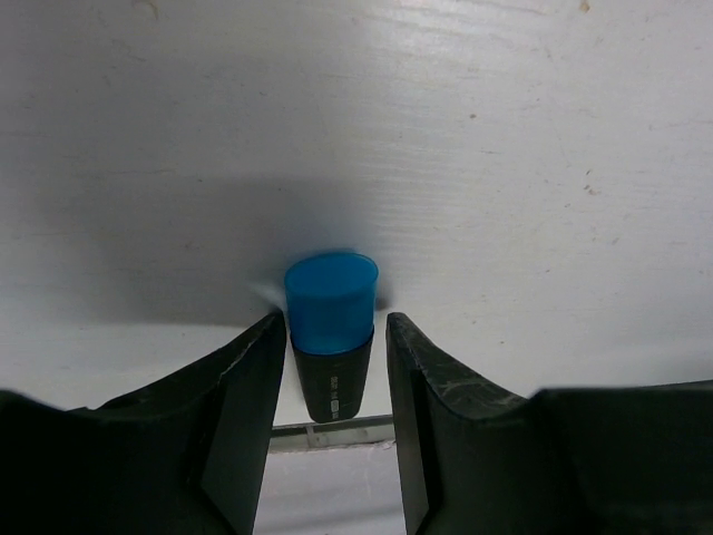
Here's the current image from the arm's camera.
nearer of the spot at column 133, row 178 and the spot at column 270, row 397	spot at column 133, row 178
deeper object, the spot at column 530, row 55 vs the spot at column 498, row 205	spot at column 498, row 205
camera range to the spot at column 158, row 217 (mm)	106
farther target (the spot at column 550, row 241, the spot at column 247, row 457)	spot at column 550, row 241
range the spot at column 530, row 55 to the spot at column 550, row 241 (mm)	68
